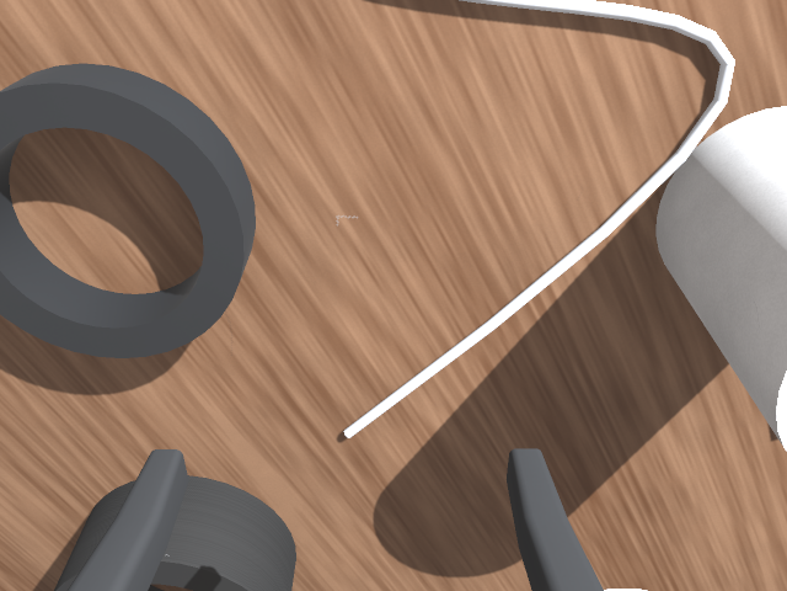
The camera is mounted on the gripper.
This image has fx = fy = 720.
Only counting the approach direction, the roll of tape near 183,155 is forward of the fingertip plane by 11 centimeters.
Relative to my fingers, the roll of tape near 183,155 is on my left.
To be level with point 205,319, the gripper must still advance 11 centimeters.
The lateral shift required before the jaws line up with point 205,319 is 6 centimeters to the left.
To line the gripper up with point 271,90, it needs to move 3 centimeters to the left.
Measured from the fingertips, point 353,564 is 25 centimeters away.
